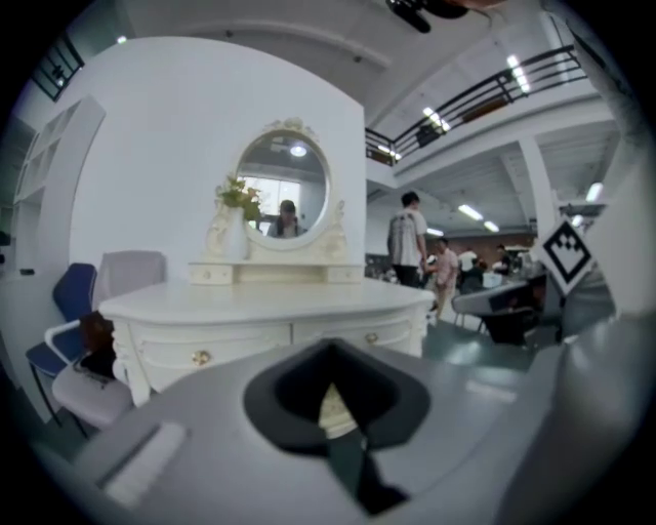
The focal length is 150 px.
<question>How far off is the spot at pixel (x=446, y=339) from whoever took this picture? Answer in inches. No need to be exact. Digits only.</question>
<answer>56</answer>
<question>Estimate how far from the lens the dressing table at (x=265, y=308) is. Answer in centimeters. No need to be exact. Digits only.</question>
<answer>30</answer>
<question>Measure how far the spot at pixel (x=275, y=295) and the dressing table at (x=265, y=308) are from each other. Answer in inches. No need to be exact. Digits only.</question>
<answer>4</answer>
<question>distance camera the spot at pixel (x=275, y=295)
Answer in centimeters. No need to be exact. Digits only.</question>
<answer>40</answer>
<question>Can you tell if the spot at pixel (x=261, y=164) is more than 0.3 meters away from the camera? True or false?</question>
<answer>True</answer>
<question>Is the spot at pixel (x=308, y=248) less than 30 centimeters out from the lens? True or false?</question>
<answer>False</answer>
